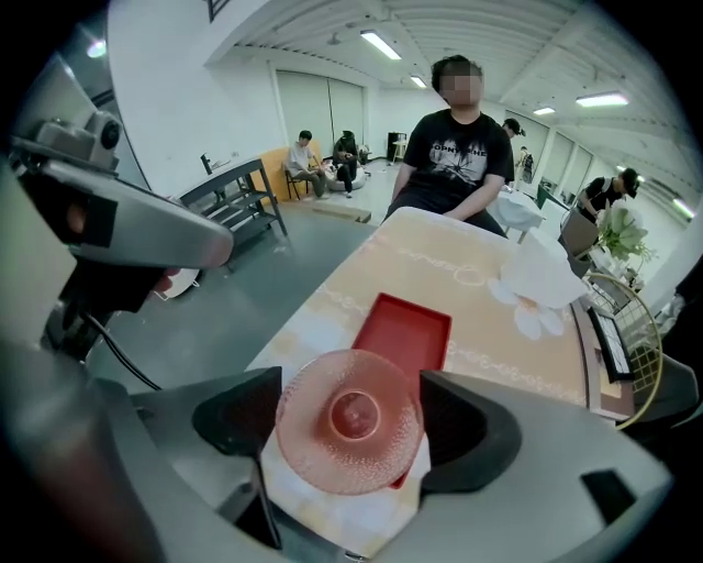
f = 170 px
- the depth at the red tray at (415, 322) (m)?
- 0.203 m
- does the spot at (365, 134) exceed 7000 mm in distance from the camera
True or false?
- false
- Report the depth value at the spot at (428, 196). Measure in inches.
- 25.8 in
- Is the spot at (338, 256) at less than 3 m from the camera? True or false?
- true
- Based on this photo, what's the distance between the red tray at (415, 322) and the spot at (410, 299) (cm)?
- 4.1 cm
